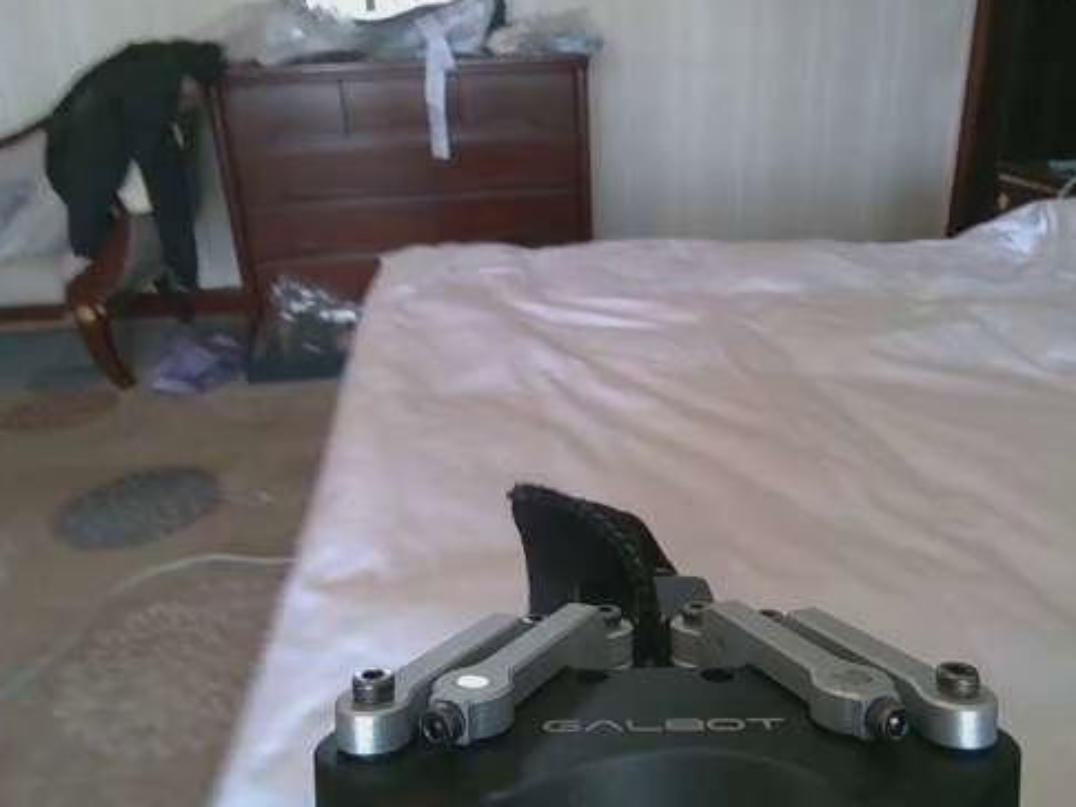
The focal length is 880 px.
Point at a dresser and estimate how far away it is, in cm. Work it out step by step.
Location: (409, 160)
Edge pixels: (227, 190), (589, 155)
Apparent size = sqrt((589 - 227)**2 + (190 - 155)**2) = 364 px
Real size ~ 116.0 cm
Depth = focal length * real size / apparent size = 880 * 116.0 / 364 = 280.4 cm
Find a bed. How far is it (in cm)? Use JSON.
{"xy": [808, 426], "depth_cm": 82.7}
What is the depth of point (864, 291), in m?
1.261
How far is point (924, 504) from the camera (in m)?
0.686
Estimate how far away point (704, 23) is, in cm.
322.4
